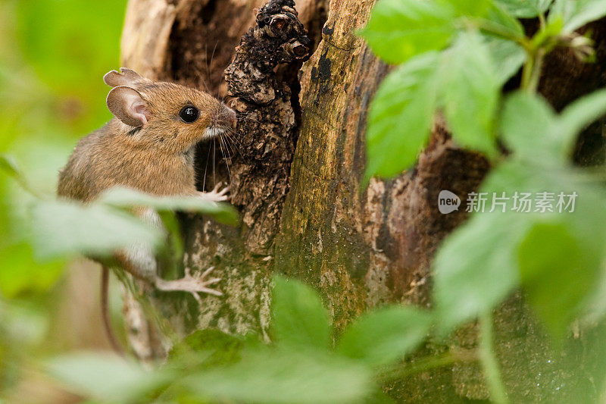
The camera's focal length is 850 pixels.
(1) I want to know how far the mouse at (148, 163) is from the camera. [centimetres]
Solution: About 25.2 cm from the camera.
